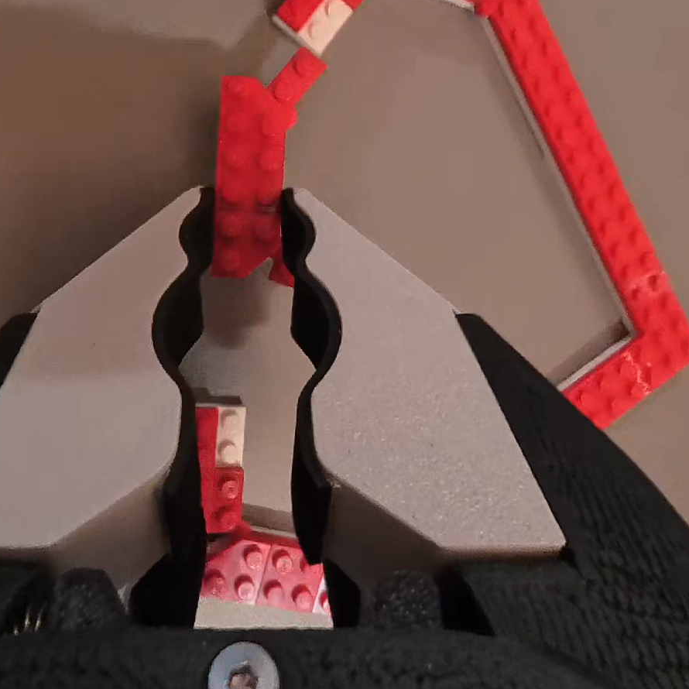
### Which is the more faraway one, the spot at pixel (649, 235) or the spot at pixel (379, 524)? Reply in plain English.
That would be the spot at pixel (649, 235).

### How far is the spot at pixel (673, 115) from me, looking through this camera in centimeters? Reply in plain English.
Depth: 21.3 cm.

### What is the distance between the camera and the spot at pixel (429, 323) in centimeters? Reply in plain English.
It's about 9.7 cm away.

### The spot at pixel (214, 43): more than 25 cm from the lens or not?
no

### The spot at pixel (574, 374) to the spot at pixel (649, 235), how far in centimeters? Reply in plain English.
Somewhere around 5.2 cm.

